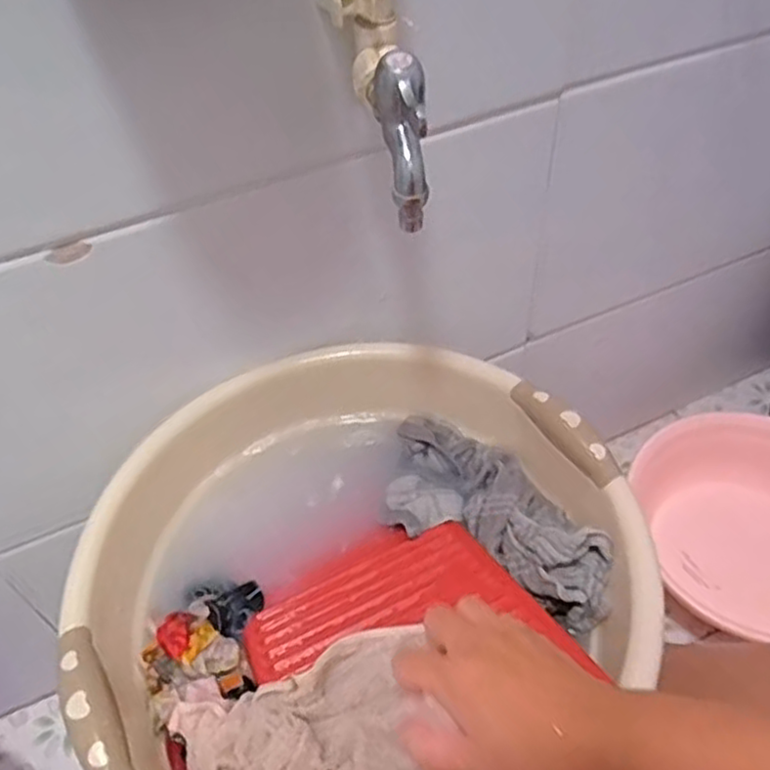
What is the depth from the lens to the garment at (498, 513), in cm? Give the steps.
Opposite edges: (399, 460), (607, 584)
Actual span parallel to the image plane: about 20.6 cm
Span in pixels = sqrt((607 - 399)^2 + (584 - 460)^2) = 242 px
Focal length: about 700 px
Distance from the camera = focal length * actual span / span in pixels = 700 * 20.6 / 242 = 59.6 cm
